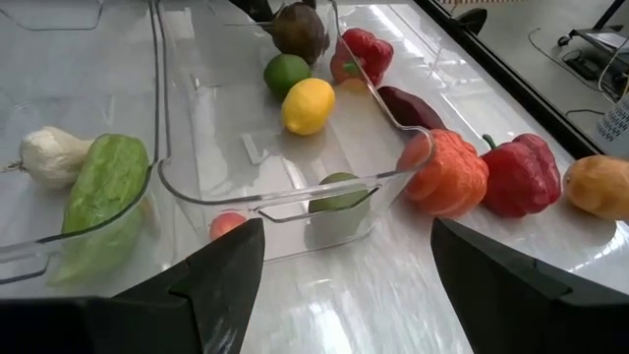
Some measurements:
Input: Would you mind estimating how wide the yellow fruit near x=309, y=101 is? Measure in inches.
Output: Something like 1.8 inches.
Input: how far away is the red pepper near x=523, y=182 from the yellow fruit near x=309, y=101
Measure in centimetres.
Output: It comes to 21.1 centimetres.
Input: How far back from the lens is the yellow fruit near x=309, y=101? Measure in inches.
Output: Roughly 12.5 inches.
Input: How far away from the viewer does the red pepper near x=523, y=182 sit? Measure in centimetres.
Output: Depth: 28.7 centimetres.
